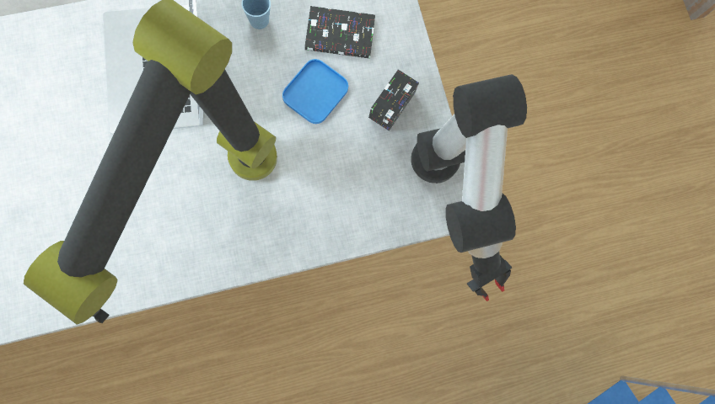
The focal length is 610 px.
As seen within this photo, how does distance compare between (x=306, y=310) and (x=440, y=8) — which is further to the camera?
(x=440, y=8)

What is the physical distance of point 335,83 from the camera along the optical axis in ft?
5.199

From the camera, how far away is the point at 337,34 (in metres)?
1.598

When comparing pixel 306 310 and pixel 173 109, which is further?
pixel 306 310

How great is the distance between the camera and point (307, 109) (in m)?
1.565

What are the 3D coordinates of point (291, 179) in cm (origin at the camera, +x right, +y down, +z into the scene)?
(-16.7, -5.6, 152.7)

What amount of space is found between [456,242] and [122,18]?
41.81 inches

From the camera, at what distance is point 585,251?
2502 mm

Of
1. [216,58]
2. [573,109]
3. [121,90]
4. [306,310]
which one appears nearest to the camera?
[216,58]

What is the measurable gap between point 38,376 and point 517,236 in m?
1.932

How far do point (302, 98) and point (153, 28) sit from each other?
30.33 inches

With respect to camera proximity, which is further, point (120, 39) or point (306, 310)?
point (306, 310)

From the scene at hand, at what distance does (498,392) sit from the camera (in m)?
2.363

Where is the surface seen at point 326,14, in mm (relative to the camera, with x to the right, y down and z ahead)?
(-82, -497, 1608)

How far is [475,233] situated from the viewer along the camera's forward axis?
1096mm

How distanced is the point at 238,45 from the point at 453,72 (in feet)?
4.184

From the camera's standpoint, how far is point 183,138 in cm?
153.2

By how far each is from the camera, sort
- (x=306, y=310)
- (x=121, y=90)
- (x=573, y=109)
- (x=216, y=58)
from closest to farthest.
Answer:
(x=216, y=58) → (x=121, y=90) → (x=306, y=310) → (x=573, y=109)

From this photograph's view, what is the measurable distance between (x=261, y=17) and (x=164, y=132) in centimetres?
75.3

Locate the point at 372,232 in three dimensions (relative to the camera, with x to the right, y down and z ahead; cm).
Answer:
(3.7, 7.7, 151.3)

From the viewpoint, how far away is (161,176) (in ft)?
4.948

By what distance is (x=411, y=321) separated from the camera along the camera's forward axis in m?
2.398

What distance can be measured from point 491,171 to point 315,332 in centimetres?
145.7
